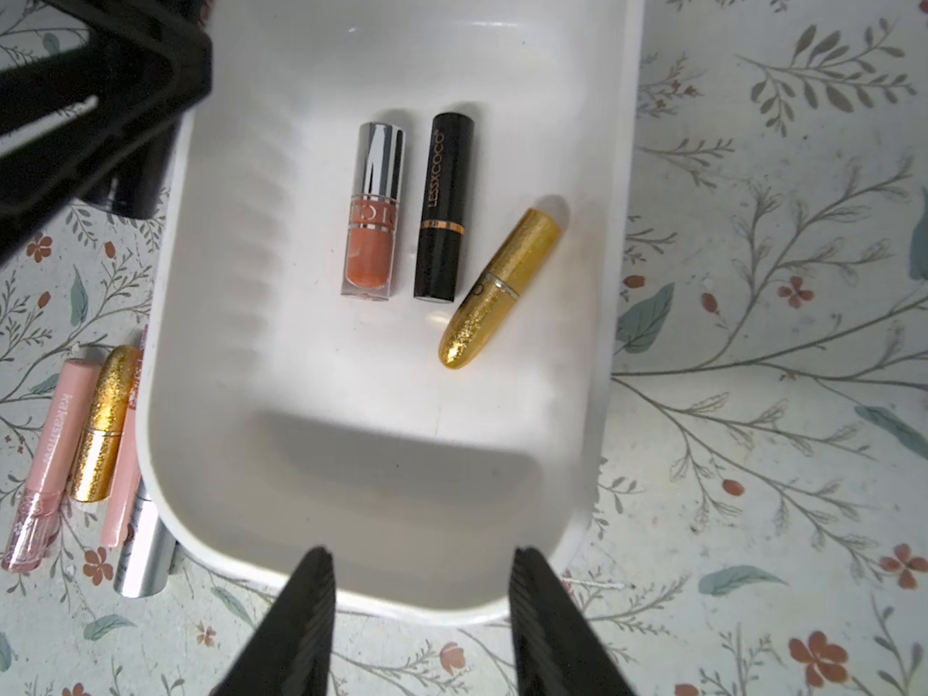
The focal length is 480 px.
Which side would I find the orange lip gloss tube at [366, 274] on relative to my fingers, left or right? left
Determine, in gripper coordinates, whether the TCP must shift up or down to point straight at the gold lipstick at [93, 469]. down
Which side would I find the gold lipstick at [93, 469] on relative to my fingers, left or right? left
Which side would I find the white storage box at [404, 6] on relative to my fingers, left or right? left
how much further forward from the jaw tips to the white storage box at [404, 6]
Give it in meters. 0.194 meters
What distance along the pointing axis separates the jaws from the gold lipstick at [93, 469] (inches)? 4.6 inches
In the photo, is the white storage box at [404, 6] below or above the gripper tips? above
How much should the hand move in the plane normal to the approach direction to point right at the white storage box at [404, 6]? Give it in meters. 0.014 meters to the left and 0.105 meters up
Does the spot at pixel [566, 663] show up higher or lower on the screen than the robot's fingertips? lower
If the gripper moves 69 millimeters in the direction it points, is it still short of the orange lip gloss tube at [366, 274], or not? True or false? true
